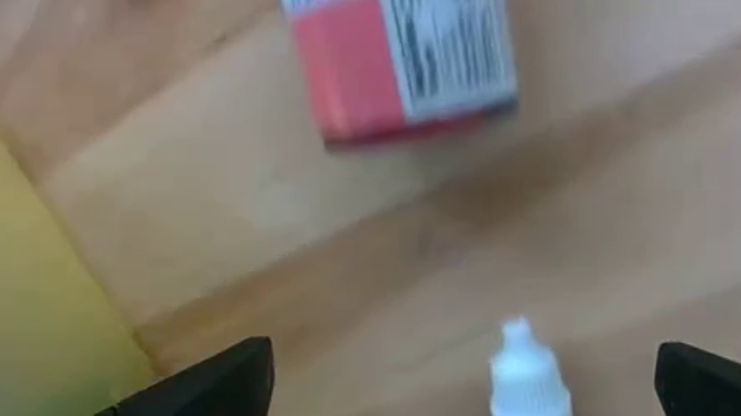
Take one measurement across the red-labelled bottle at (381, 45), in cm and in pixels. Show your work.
Physical span ≈ 3.2 cm
Endpoints: (300, 56), (508, 29)
Span in pixels = √((508 − 300)² + (56 − 29)²) = 210 px
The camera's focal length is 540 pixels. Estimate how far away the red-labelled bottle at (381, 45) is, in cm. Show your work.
Depth = focal length × physical span ÷ span in pixels = 540 × 3.2 ÷ 210 = 8.2 cm
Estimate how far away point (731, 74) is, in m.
0.100
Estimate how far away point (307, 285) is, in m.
0.133
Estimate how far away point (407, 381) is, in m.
0.139
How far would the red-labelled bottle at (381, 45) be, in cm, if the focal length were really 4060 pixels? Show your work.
Depth = focal length × physical span ÷ span in pixels = 4060 × 3.2 ÷ 210 = 61.9 cm
